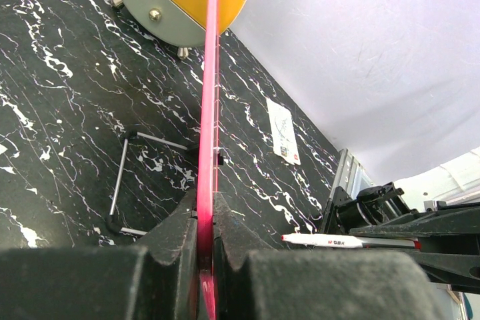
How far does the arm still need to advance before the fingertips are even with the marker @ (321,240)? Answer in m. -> around 0.023 m
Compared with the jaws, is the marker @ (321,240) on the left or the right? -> right
